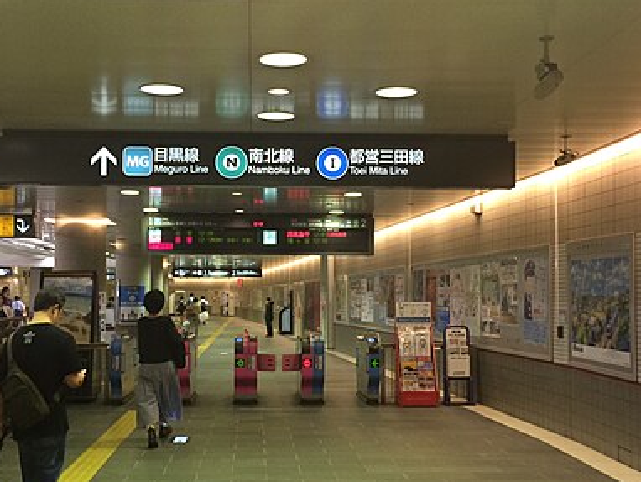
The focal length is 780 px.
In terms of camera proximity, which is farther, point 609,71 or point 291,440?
point 291,440

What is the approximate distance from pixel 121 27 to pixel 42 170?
254 centimetres

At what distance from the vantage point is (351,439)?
8691 millimetres

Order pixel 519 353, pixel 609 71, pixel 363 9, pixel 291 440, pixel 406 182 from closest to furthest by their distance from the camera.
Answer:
pixel 363 9, pixel 609 71, pixel 406 182, pixel 291 440, pixel 519 353

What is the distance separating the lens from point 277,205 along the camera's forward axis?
13.6 meters

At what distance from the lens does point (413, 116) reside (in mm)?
6671

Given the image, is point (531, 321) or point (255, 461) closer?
point (255, 461)

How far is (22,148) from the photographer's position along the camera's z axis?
265 inches

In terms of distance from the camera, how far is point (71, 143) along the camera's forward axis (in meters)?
6.65

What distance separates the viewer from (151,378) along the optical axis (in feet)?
26.6

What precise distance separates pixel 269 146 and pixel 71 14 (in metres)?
2.52

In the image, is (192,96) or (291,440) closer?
(192,96)

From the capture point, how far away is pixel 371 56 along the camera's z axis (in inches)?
200

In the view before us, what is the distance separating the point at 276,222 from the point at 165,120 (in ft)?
25.8

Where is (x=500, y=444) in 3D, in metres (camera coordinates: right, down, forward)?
(1.93, 2.18, 8.41)

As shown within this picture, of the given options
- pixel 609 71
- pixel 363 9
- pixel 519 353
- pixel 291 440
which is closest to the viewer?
pixel 363 9

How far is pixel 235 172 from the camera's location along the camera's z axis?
6521mm

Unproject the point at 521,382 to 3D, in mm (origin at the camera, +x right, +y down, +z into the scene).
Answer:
(2576, 1817, 10117)

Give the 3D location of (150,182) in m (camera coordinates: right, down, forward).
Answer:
(-1.42, -0.49, 6.48)

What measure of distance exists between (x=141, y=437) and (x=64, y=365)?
13.6ft

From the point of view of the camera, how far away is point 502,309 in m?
10.9

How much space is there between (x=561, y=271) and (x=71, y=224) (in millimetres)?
9821

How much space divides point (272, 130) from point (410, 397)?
219 inches
